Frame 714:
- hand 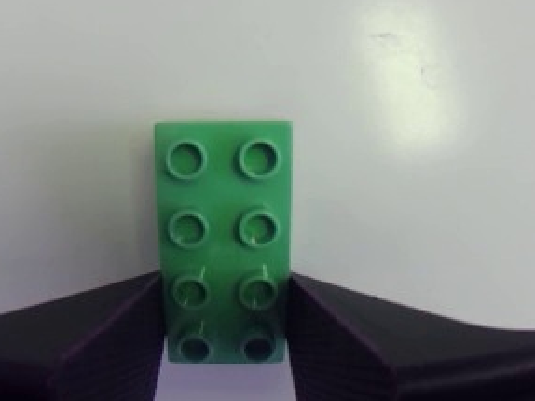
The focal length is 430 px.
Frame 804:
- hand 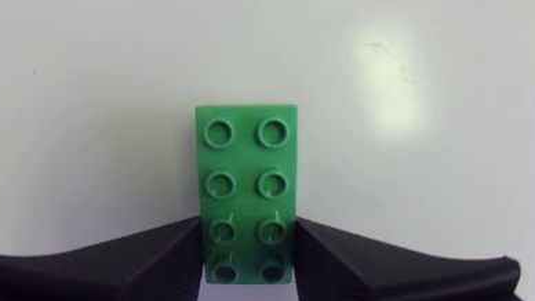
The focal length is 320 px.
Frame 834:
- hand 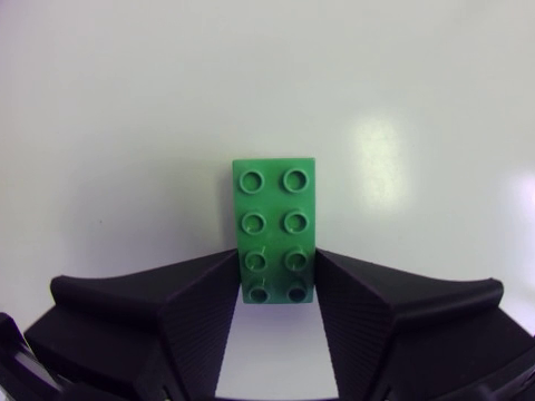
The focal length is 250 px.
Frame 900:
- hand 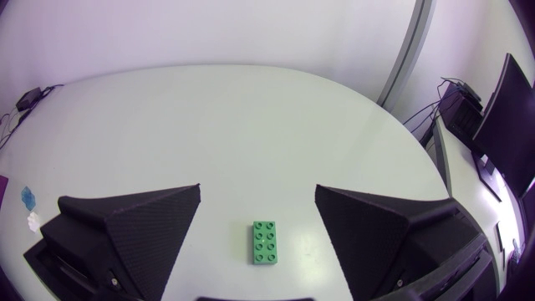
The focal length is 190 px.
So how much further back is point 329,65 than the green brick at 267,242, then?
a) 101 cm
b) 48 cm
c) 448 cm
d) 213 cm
b
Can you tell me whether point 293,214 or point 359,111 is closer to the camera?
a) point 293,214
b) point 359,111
a
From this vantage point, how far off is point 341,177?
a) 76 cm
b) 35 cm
b
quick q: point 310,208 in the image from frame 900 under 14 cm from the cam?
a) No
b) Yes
a
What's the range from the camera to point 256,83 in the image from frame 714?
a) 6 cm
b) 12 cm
b
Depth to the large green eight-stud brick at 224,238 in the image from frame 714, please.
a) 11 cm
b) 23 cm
a
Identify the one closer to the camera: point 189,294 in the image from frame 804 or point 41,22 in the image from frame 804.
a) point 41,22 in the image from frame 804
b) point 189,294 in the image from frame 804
b
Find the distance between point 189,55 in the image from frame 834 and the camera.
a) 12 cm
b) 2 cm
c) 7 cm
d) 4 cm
a
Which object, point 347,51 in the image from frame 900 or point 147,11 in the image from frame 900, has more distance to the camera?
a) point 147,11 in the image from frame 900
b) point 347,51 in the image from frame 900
b
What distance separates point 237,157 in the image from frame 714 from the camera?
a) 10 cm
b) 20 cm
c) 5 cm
a
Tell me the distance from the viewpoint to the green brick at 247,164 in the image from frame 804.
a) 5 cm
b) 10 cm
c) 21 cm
b
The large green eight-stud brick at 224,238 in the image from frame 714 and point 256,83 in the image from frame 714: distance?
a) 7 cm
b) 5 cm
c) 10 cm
b
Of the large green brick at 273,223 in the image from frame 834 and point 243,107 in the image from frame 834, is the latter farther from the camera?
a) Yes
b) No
a
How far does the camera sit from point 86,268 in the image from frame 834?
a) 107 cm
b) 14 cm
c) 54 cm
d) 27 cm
b
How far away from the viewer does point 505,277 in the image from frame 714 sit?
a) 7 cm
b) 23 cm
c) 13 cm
c
